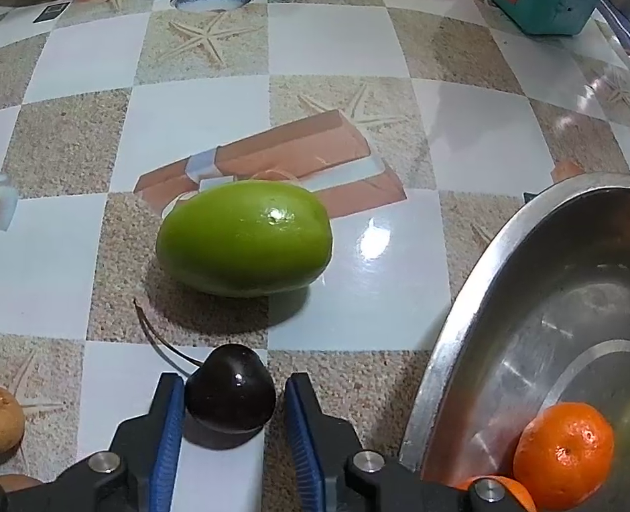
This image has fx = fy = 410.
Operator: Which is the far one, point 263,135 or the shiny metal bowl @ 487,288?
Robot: point 263,135
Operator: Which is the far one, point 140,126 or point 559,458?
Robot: point 140,126
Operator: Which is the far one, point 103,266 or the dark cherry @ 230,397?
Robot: point 103,266
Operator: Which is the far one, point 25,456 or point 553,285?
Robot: point 553,285
